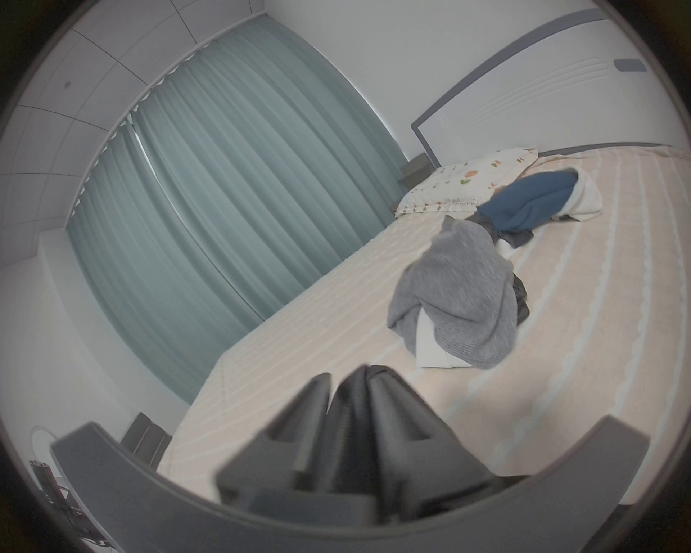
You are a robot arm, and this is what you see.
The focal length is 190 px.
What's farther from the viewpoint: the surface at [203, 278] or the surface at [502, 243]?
The surface at [203, 278]
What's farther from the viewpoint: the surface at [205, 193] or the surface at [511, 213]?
The surface at [205, 193]
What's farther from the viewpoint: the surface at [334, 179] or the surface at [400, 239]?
The surface at [334, 179]
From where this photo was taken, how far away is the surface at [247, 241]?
Approximately 123.1 centimetres
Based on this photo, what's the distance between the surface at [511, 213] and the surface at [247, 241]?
Approximately 140.4 centimetres
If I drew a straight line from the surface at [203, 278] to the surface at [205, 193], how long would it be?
Approximately 64.1 centimetres
